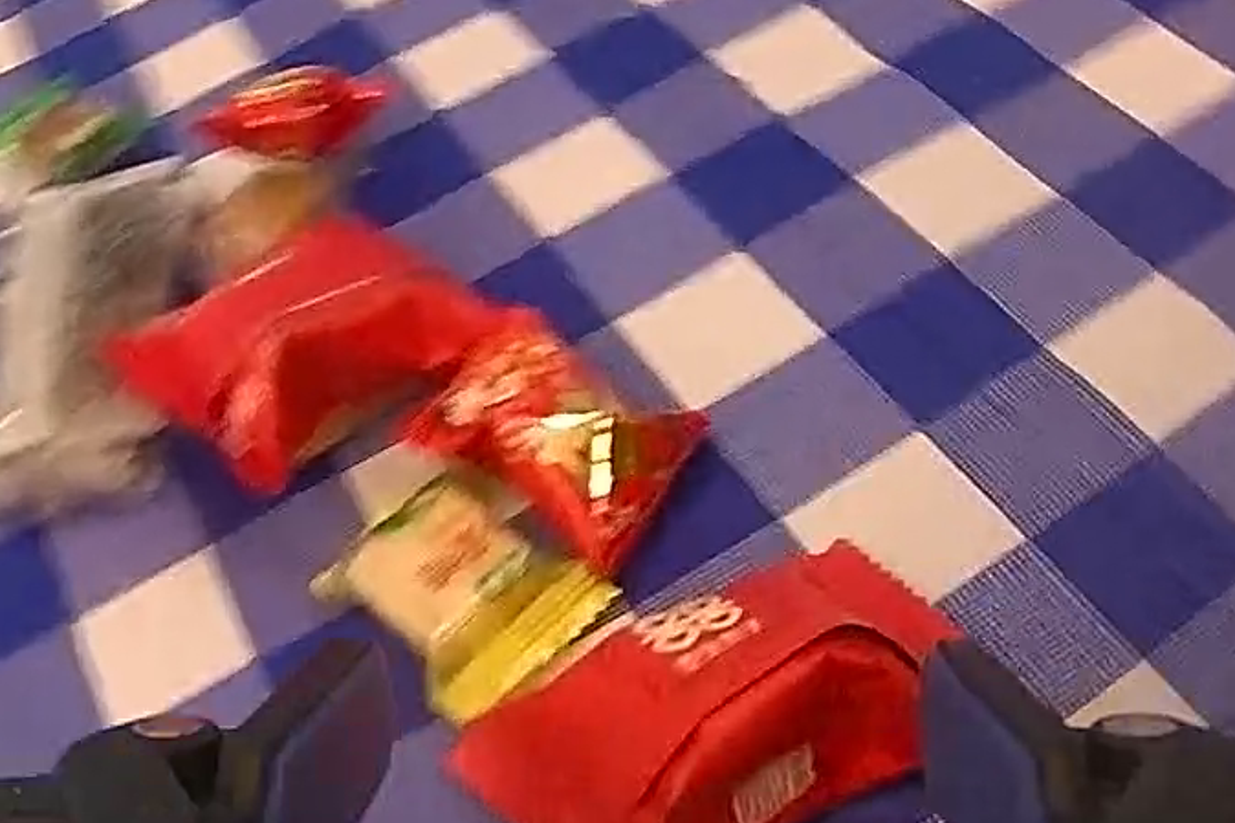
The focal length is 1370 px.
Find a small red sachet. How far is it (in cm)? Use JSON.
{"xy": [557, 444], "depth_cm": 21.5}
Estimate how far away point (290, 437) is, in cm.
22.4
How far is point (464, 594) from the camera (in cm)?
20.5
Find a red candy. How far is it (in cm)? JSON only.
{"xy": [294, 112], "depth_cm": 27.5}
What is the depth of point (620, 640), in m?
0.181
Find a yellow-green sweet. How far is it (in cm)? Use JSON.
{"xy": [459, 574], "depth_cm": 20.7}
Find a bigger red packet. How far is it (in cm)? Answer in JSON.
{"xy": [314, 345], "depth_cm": 22.6}
